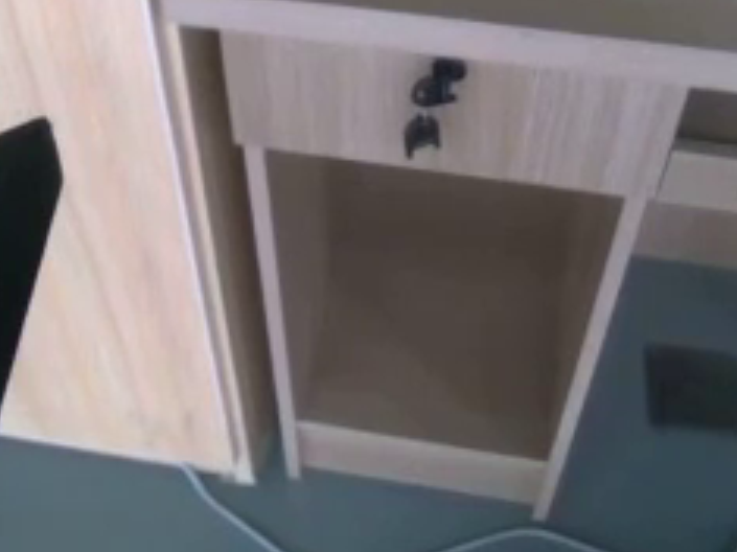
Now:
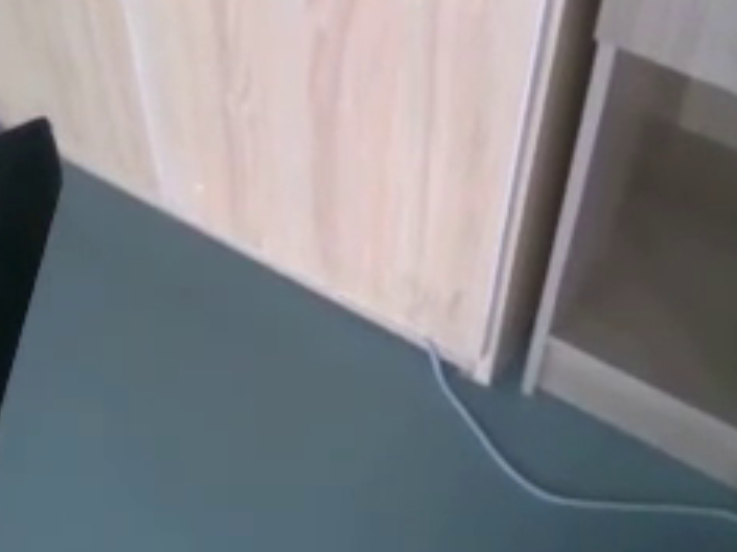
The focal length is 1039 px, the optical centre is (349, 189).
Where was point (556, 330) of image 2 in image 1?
[303, 415]
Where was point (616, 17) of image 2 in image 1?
[250, 119]
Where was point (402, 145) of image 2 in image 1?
[75, 291]
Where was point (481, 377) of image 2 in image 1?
[244, 478]
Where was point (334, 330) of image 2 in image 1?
[74, 480]
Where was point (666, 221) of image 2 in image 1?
[381, 257]
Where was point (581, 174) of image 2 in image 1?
[272, 269]
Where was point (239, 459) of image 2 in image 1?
out of view
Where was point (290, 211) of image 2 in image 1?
out of view
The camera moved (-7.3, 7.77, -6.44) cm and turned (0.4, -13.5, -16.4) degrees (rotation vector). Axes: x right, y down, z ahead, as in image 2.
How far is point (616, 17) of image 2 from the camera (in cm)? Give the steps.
In image 1: (250, 119)
Lens distortion: small
Corrected for the turn = (250, 119) rotated by (-0.4, 13.5, 16.4) degrees = (516, 136)
Parallax in y = 136 - 17 = 119 px
Pixels from centre = 136 - 189 = -53 px
Depth = (focal length * move down - pixels from centre * move ahead) / parallax = (1039 * 7.77 - (-53) * (-6.44)) / 119 = (8073.03 - 341.32) / 119 = 7731.71 / 119 = 65.0 cm
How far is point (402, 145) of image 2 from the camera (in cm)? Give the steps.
In image 1: (75, 291)
Lens distortion: small
Corrected for the turn = (75, 291) rotated by (-0.4, 13.5, 16.4) degrees = (305, 250)
Parallax in y = 250 - 145 = 105 px
Pixels from centre = 250 - 189 = 61 px
Depth = (focal length * move down - pixels from centre * move ahead) / parallax = (1039 * 7.77 - 61 * (-6.44)) / 105 = (8073.03 - (-392.84)) / 105 = 8465.87 / 105 = 80.6 cm
